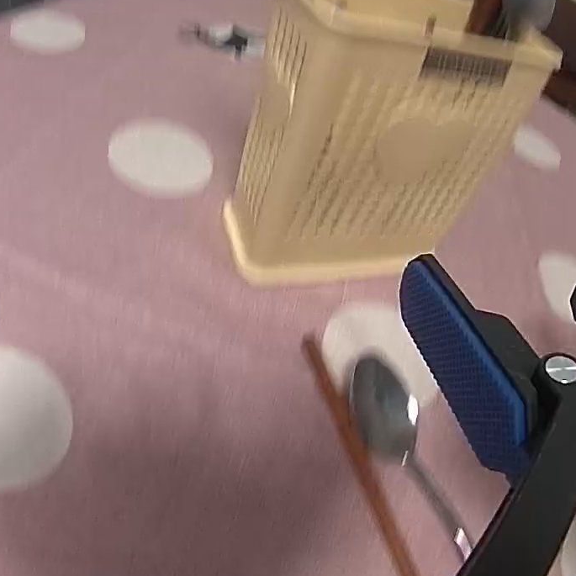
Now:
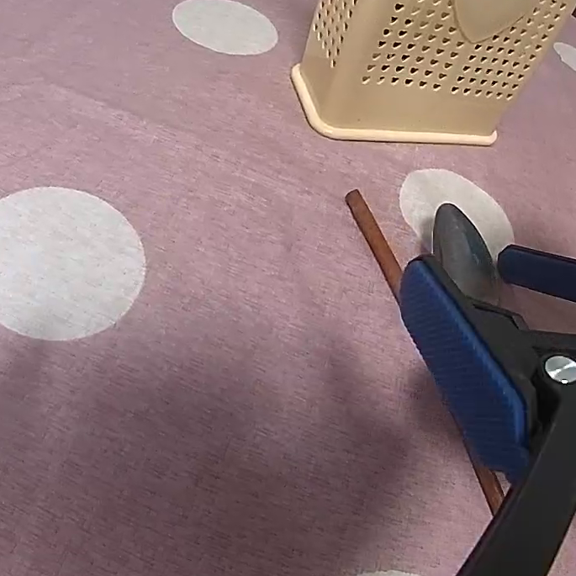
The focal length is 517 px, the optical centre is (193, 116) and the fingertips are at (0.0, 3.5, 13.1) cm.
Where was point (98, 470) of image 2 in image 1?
out of view
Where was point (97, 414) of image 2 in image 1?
[33, 553]
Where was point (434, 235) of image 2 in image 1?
[354, 380]
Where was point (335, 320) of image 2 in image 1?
[247, 473]
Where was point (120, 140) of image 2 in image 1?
[53, 297]
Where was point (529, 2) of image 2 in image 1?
[459, 144]
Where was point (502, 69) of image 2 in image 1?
[434, 203]
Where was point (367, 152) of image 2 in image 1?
[293, 298]
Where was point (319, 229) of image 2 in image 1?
[239, 384]
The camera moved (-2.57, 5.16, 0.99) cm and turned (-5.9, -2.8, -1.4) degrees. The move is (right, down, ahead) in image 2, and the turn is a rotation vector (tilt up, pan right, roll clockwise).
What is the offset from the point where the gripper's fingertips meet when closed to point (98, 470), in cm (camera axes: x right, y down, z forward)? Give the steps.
Match in image 1: out of view, so can't triangulate
Depth by eye: about 12.9 cm
Right of the camera: about -2.9 cm
Down from the camera: about 10.8 cm
Offset = (right, down, depth) - fingertips = (-2.9, 10.8, 12.9) - (0.0, 3.5, 13.1) = (-2.9, 7.3, -0.2) cm
Is that point where the fingertips would close? no
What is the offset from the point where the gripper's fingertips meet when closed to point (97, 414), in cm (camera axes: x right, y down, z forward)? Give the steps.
Match in image 1: (33, 553)
Lens distortion: too large to triangulate
Depth by eye: about 14.4 cm
Right of the camera: about -3.1 cm
Down from the camera: about 9.6 cm
Offset = (right, down, depth) - fingertips = (-3.1, 9.6, 14.4) - (0.0, 3.5, 13.1) = (-3.1, 6.1, 1.3) cm
Is that point where the fingertips would close? no
